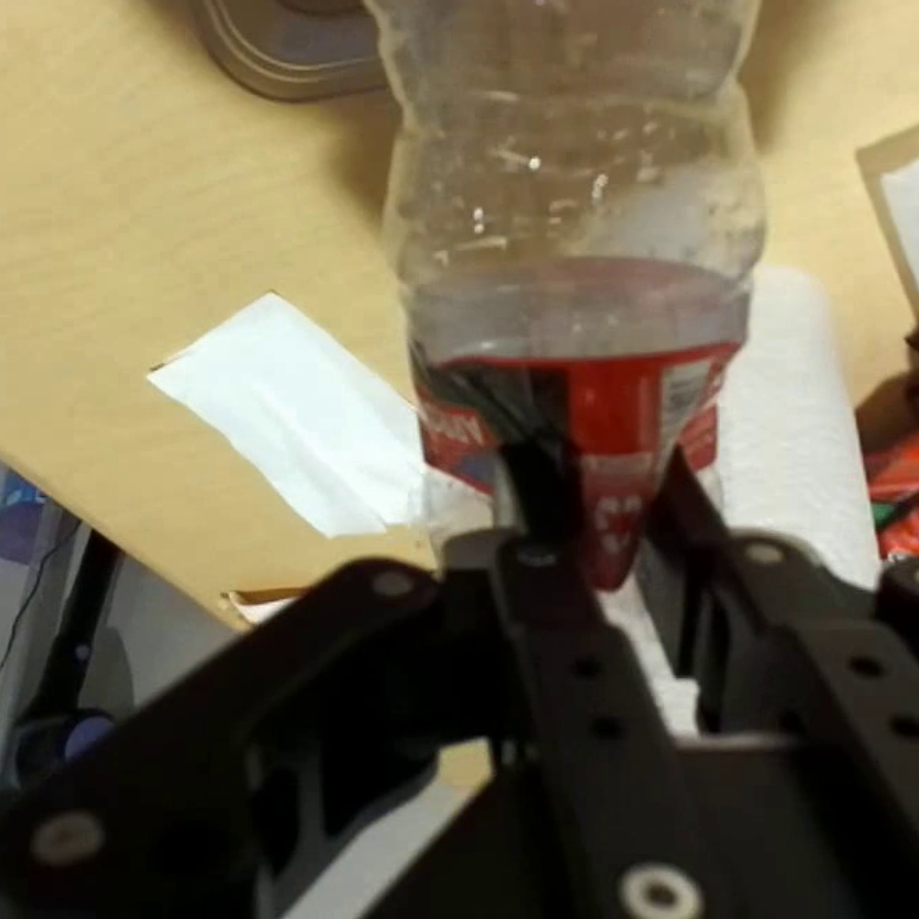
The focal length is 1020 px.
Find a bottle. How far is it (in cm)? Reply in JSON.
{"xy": [566, 22], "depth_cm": 13.7}
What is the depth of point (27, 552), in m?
1.317
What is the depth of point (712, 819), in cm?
8.7
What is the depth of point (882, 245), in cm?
40.4
